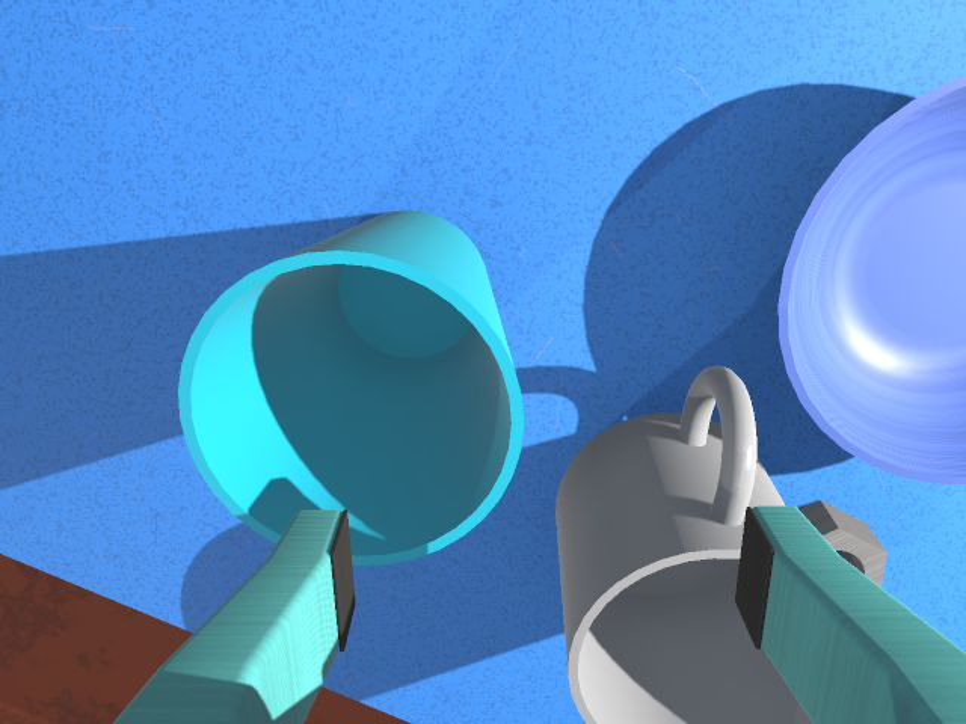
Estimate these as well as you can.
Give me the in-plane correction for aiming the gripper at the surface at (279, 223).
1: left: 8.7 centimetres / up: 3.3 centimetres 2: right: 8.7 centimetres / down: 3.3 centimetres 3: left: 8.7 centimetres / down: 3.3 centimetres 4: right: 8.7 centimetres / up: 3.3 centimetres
1

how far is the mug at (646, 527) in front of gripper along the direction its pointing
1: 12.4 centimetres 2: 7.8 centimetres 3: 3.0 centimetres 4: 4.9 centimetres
2

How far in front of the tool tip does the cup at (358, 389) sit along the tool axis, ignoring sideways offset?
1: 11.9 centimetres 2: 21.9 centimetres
1

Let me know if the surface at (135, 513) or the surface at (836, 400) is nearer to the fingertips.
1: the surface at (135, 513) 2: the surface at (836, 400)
2

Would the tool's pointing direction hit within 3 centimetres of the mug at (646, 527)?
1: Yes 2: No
2

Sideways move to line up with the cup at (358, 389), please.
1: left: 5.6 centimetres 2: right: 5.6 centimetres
1

